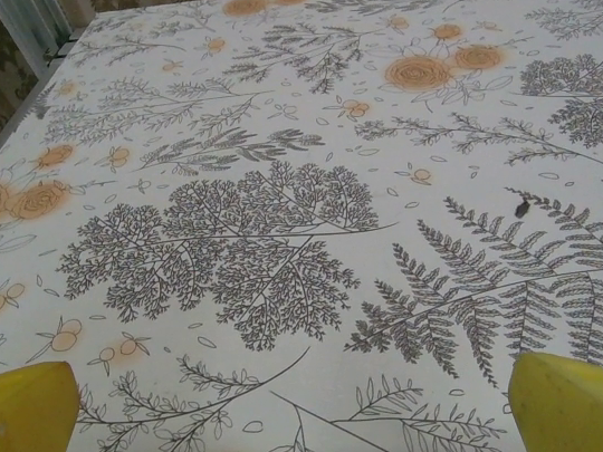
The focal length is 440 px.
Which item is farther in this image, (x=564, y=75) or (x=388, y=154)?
(x=564, y=75)

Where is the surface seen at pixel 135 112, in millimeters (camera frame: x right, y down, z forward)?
(-112, -77, 287)

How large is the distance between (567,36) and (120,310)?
1.039 ft

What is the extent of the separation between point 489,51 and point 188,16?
0.819 feet

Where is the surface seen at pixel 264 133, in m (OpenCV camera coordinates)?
(-0.022, -0.055, 0.256)

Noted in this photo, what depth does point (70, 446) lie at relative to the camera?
15.4 centimetres

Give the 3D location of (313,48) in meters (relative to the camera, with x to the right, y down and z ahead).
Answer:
(0.008, -0.129, 0.313)

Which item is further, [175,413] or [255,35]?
[255,35]

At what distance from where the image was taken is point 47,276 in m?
0.205

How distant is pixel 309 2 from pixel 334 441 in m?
0.339

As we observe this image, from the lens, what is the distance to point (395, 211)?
0.681ft

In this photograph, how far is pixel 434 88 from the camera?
26.6 cm

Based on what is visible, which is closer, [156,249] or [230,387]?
[230,387]

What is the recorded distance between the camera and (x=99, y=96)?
1.002 ft

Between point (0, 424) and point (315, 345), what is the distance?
11.5 centimetres

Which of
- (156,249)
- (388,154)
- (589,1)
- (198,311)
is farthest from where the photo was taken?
(589,1)

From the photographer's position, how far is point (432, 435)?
0.145 m

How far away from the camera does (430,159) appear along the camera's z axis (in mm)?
228

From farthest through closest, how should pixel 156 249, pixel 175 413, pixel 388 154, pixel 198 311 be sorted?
pixel 388 154 > pixel 156 249 > pixel 198 311 > pixel 175 413

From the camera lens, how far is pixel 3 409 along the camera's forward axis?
0.071 m

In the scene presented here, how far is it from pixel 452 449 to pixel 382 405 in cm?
2.5

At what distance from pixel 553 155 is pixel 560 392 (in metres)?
0.174

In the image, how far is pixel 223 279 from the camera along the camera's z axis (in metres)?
0.193
